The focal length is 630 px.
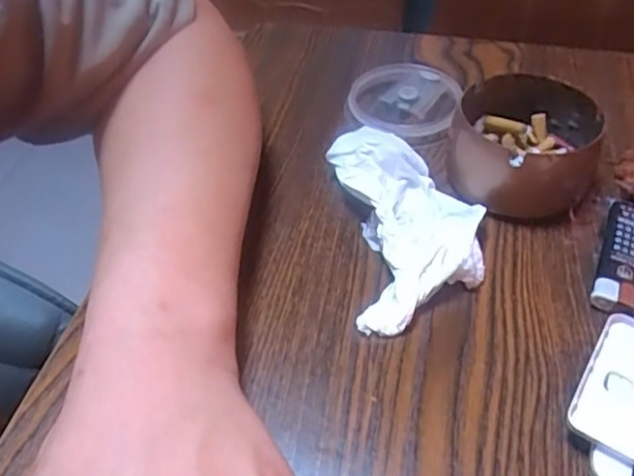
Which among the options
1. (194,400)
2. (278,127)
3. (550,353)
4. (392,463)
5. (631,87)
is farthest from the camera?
(631,87)

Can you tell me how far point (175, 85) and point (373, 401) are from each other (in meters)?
0.194

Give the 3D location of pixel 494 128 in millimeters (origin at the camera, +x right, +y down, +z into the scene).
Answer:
(116, -71, 408)

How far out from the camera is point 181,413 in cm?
23.6

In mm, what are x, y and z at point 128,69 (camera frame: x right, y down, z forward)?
(-104, -93, 345)

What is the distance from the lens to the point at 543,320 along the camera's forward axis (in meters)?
0.325

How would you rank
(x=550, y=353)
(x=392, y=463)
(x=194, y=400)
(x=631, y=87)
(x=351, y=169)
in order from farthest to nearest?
(x=631, y=87)
(x=351, y=169)
(x=550, y=353)
(x=392, y=463)
(x=194, y=400)

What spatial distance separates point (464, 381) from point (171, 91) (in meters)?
0.212

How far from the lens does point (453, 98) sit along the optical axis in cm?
45.6

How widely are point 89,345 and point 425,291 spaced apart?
167 millimetres

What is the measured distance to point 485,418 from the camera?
0.940 feet

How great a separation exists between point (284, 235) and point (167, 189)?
93mm

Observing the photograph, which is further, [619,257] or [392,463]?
[619,257]

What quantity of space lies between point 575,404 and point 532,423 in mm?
21

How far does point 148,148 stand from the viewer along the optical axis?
0.316m

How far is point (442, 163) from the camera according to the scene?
405 mm

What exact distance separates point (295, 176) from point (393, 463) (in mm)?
201

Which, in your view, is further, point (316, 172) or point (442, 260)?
point (316, 172)

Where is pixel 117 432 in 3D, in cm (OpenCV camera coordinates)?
(-7.2, 7.0, 22.5)

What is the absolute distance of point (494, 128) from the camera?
16.08 inches

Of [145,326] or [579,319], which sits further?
[579,319]

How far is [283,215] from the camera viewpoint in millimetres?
384

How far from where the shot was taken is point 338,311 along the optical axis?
0.332 metres
